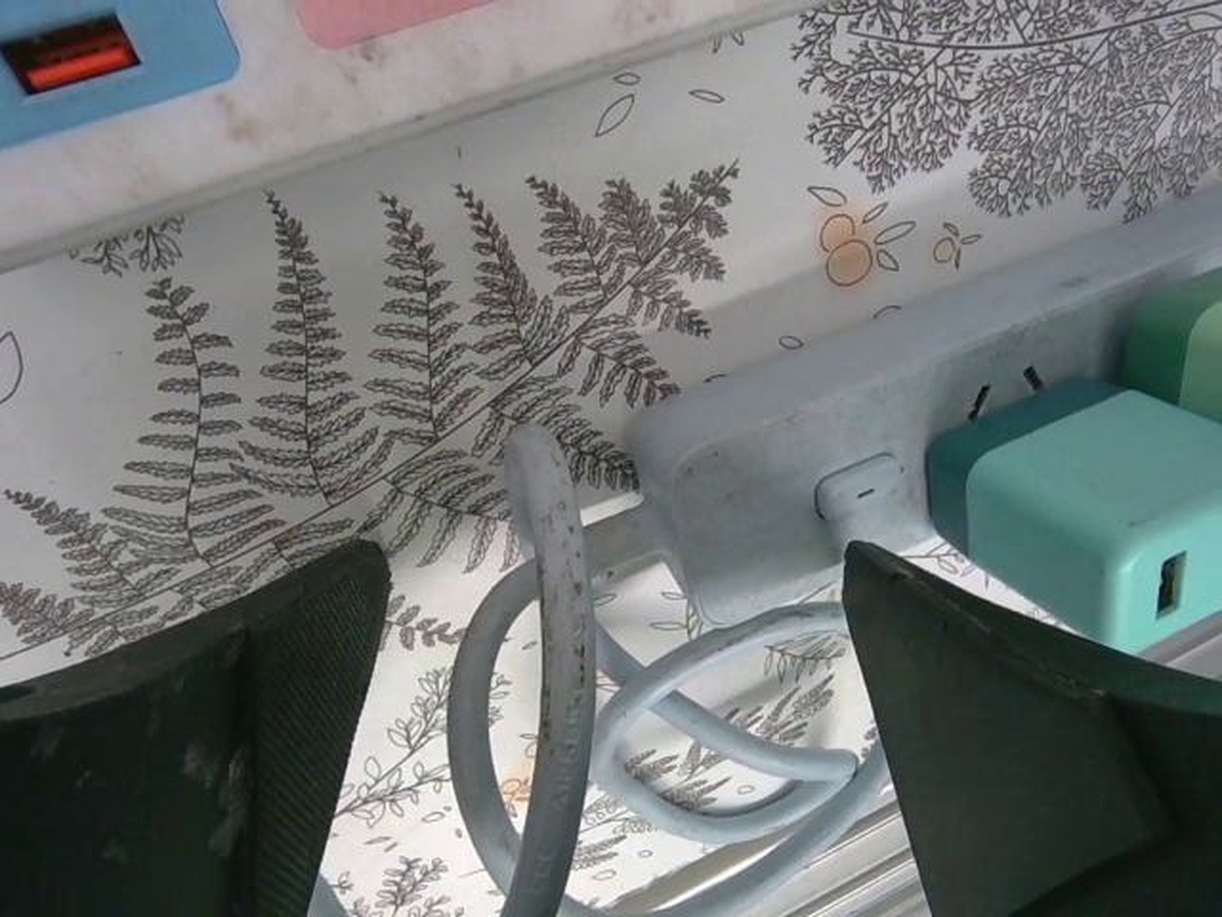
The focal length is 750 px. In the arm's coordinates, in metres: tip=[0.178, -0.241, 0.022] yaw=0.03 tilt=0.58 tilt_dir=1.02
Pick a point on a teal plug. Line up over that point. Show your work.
Teal plug: at (1173, 342)
Spot straight below the gripper: (609, 554)
Gap right in the picture ≈ 0.098 m
Gap up in the picture ≈ 0.041 m
Picture right, in the arm's axes = (cos(yaw), sin(yaw)) = (cos(0.03), sin(0.03)) = (1.000, 0.030)
Picture up, in the arm's axes = (-sin(yaw), cos(yaw)) = (-0.030, 1.000)
Move = gap right × picture right + gap up × picture up = 0.098 × (1.000, 0.030) + 0.041 × (-0.030, 1.000) = (0.097, 0.044) m
Target = tip + move = (0.178, -0.241) + (0.097, 0.044) = (0.275, -0.197) m
Length of the move = √(0.097² + 0.044²) = 0.107 m
Lined up before the move (within 0.02 m)? 0.107 ≥ 0.02, so no
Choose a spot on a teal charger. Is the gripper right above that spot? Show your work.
Teal charger: at (1079, 491)
Spot straight below the gripper: (609, 554)
Gap right in the picture ≈ 0.065 m
Gap up in the picture ≈ 0.023 m
Picture right, in the arm's axes = (cos(yaw), sin(yaw)) = (cos(0.03), sin(0.03)) = (1.000, 0.030)
Picture up, in the arm's axes = (-sin(yaw), cos(yaw)) = (-0.030, 1.000)
Move = gap right × picture right + gap up × picture up = 0.065 × (1.000, 0.030) + 0.023 × (-0.030, 1.000) = (0.064, 0.025) m
Target = tip + move = (0.178, -0.241) + (0.064, 0.025) = (0.242, -0.216) m
Length of the move = √(0.064² + 0.025²) = 0.069 m
Lined up (within 0.02 m)? 0.069 ≥ 0.02, so no
